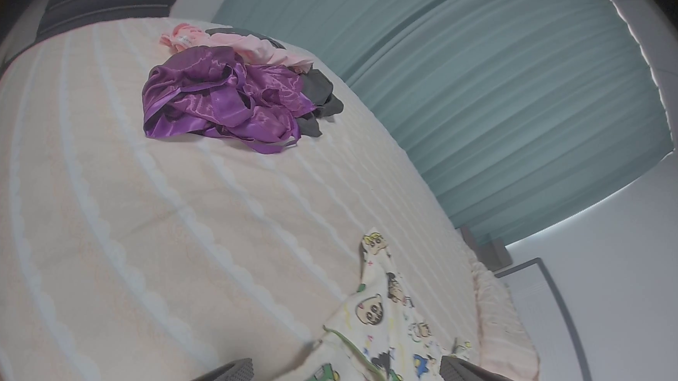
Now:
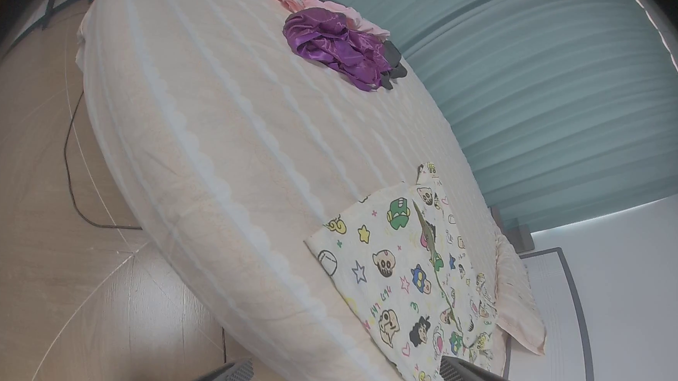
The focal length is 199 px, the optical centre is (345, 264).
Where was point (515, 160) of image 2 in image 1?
[480, 176]
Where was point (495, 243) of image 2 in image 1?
[471, 274]
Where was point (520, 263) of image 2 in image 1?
[501, 286]
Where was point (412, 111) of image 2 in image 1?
[355, 154]
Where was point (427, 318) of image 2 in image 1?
out of view
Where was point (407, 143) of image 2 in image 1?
[343, 216]
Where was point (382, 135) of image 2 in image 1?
[297, 226]
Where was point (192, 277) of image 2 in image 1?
out of view
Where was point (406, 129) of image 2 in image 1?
[342, 190]
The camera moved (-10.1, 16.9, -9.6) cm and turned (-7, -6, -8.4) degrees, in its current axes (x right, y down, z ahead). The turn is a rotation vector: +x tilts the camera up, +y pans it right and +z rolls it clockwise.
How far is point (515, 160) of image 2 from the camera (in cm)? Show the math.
Match in image 1: (480, 176)
Lens distortion: too large to triangulate
Depth by eye: about 108.8 cm
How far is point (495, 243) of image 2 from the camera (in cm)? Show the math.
Match in image 1: (471, 274)
Lens distortion: too large to triangulate
Depth by eye: about 97.0 cm
